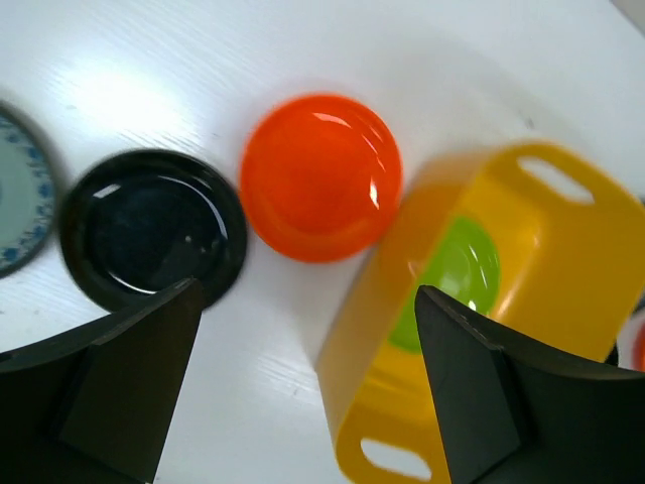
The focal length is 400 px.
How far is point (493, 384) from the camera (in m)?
0.081
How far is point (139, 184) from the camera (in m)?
0.325
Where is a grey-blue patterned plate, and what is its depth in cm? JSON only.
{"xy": [27, 194], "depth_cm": 31.3}
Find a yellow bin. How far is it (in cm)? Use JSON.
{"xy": [549, 262], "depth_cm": 43.3}
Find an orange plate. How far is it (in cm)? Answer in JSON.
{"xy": [320, 171], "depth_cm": 36.5}
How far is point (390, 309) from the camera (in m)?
0.299
